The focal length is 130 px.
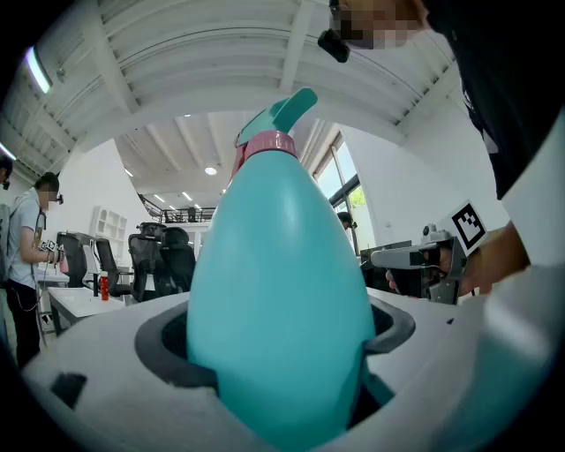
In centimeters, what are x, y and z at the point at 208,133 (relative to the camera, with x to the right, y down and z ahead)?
(-298.7, -368.0, 428.5)

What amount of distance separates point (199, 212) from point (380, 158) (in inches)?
296.97

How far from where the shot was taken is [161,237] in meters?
0.87

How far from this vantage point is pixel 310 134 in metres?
4.14

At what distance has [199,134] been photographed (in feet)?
13.76

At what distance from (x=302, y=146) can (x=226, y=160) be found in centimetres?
364.7

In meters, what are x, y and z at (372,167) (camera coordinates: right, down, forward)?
(1.872, -1.225, 2.354)

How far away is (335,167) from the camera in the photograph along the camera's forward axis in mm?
4253

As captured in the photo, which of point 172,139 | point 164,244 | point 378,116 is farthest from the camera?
point 172,139

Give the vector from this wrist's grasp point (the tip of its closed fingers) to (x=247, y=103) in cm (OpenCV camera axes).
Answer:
(-39.9, -138.3, 101.1)

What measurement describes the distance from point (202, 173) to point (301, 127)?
502.9 cm

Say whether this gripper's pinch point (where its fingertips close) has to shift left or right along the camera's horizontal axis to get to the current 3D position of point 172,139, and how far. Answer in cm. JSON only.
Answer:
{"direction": "left", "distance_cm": 449.6}

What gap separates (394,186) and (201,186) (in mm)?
7334

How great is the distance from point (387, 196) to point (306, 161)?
4.05 meters

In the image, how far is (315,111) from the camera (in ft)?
4.22

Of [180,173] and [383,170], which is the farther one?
[180,173]

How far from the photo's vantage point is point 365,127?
1.45 metres

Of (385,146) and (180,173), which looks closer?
(385,146)

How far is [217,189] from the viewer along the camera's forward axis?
628.2cm

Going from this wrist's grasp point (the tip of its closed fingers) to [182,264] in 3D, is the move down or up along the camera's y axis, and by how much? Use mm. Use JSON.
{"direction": "down", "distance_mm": 257}

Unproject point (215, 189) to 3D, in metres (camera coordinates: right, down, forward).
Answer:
(-3.459, -1.856, 6.252)

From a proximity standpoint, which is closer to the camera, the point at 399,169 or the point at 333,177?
the point at 399,169

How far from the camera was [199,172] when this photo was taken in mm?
5701

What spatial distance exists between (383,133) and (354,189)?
6.516 ft

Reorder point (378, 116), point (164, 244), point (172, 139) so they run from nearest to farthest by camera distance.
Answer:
point (164, 244) < point (378, 116) < point (172, 139)

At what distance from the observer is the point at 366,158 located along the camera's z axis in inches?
97.13

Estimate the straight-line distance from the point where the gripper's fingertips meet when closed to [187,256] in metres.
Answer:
1.07
